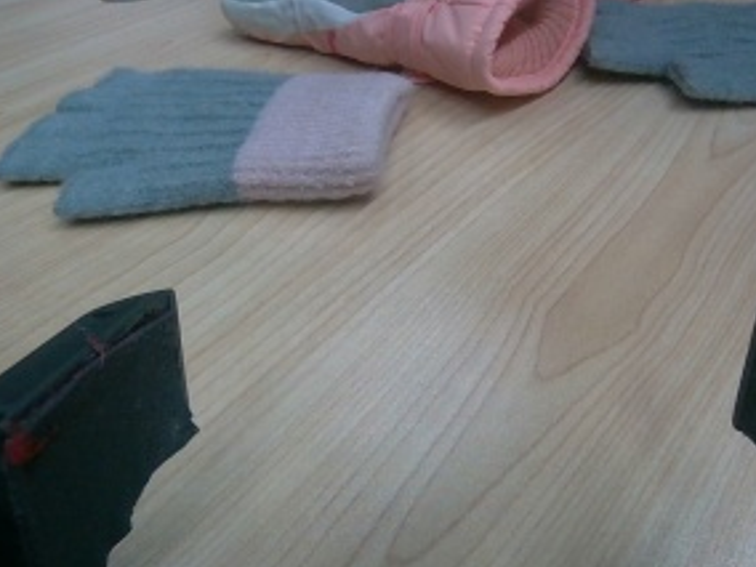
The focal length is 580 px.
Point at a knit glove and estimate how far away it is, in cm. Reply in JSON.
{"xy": [177, 139], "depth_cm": 22.6}
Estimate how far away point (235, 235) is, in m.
0.20
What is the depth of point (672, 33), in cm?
26.5
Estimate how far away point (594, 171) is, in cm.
21.4
